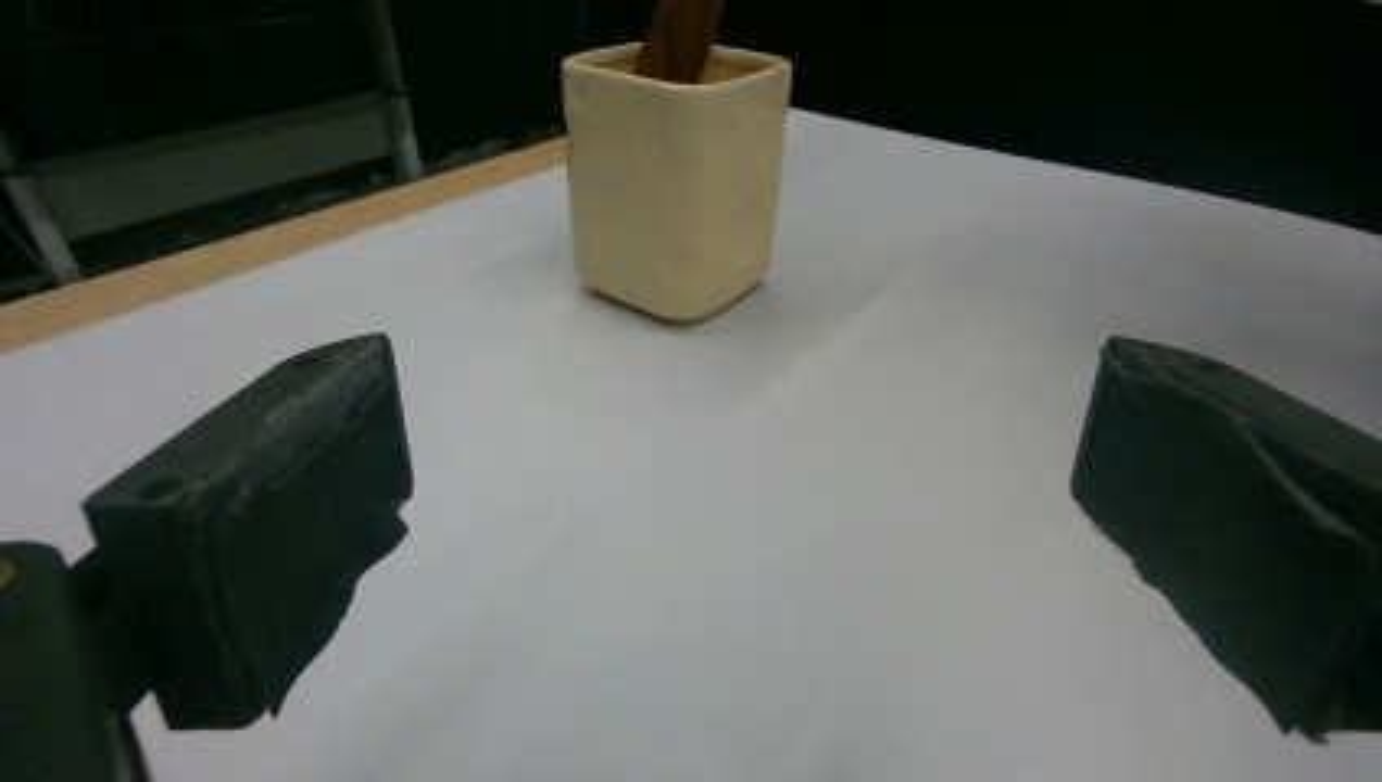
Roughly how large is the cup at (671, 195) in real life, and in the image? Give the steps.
True size ≈ 10.2 cm
Endpoints: (667, 317), (675, 86)
Apparent size = √((675 - 667)² + (317 - 86)²) = 231 px
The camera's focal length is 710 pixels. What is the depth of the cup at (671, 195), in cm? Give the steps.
Depth = focal length · true size / apparent size = 710 · 10.2 / 231 = 31.4 cm
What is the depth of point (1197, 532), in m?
0.073
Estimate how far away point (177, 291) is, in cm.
38.2
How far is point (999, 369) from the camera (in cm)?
32.0
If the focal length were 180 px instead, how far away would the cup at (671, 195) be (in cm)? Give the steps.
Depth = focal length · true size / apparent size = 180 · 10.2 / 231 = 7.9 cm
